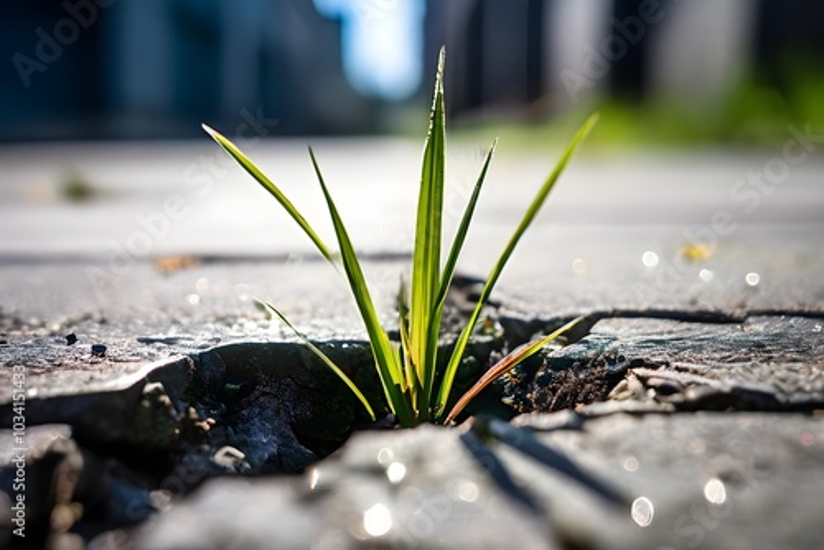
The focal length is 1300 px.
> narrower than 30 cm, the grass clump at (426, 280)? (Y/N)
Y
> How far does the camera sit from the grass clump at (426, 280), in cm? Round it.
Looks like 43 cm.
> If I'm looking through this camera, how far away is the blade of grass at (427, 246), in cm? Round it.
Close to 43 cm.
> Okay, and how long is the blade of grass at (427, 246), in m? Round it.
Maybe 0.12 m.
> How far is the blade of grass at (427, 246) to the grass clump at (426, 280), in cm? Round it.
About 1 cm, straight-line.
